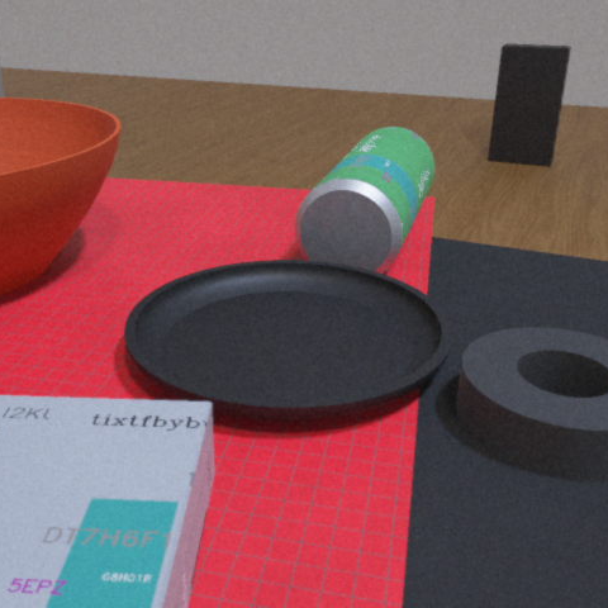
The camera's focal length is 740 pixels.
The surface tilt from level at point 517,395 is 0 degrees.
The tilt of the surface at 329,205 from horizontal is 90 degrees.
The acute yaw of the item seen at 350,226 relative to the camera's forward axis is 15 degrees.
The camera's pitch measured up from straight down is 65 degrees.
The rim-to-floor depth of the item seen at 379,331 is 0.4 inches.
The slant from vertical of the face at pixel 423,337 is 60 degrees.
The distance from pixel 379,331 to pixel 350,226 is 2.4 inches.
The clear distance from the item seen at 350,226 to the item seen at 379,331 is 0.2 inches.
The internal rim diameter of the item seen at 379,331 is 4.8 inches.
